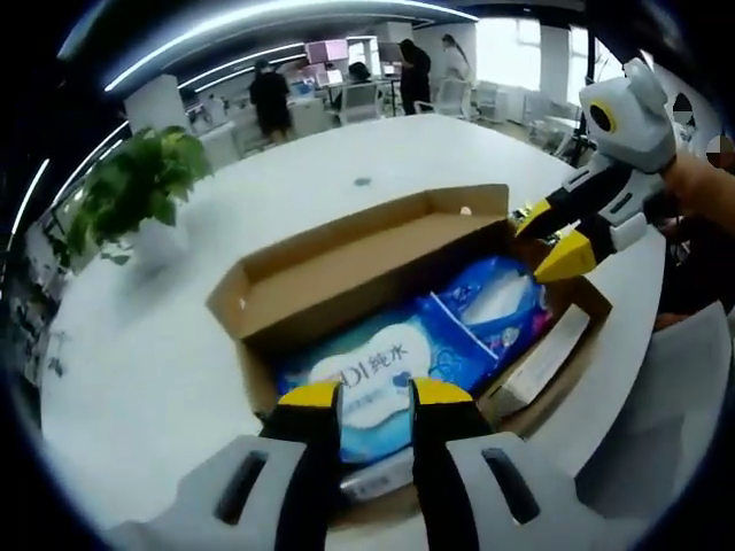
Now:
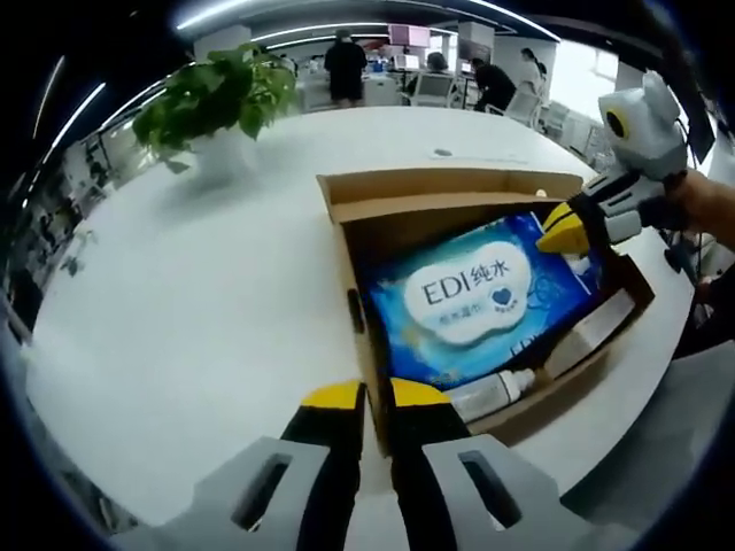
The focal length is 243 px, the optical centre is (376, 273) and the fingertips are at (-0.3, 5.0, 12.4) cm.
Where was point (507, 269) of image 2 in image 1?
[404, 351]
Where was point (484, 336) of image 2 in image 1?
[389, 418]
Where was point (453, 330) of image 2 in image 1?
[358, 415]
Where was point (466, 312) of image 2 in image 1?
[368, 398]
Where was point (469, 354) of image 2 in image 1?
[377, 434]
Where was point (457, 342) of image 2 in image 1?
[364, 426]
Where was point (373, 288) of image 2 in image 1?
[284, 384]
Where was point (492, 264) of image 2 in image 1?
[389, 350]
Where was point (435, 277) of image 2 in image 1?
[336, 368]
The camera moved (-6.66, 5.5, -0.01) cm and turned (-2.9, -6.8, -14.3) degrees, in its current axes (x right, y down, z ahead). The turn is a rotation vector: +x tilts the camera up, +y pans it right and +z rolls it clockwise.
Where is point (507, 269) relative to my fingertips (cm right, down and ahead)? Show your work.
Match in image 1: (404, 351)
Lens distortion: too large to triangulate
Depth ~ 17.3 cm
Right of the camera ~ 10.3 cm
Down from the camera ~ -0.3 cm
From the fingertips = (right, down, depth) - fingertips = (10.3, -0.3, 17.3) - (-0.3, 5.0, 12.4) = (10.6, -5.3, 4.9) cm
If I closed now, would that point be between the fingertips? no
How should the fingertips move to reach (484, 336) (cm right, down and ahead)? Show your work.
Match in image 1: (389, 418)
Lens distortion: too large to triangulate
Depth ~ 15.7 cm
Right of the camera ~ 7.7 cm
Down from the camera ~ 4.5 cm
From the fingertips = (right, down, depth) - fingertips = (7.7, 4.5, 15.7) - (-0.3, 5.0, 12.4) = (8.0, -0.5, 3.3) cm
If I closed now, would that point be between the fingertips? no
